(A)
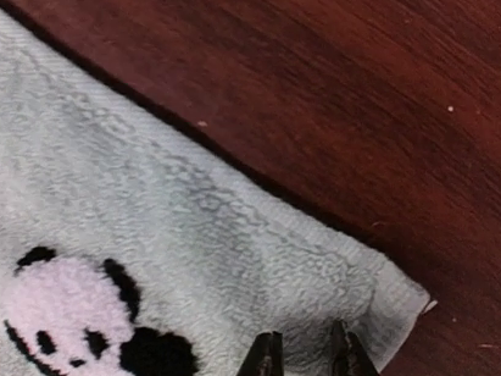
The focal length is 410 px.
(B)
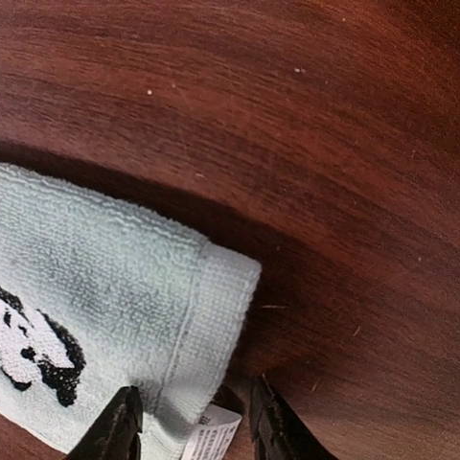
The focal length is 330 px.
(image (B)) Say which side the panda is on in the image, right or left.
Left
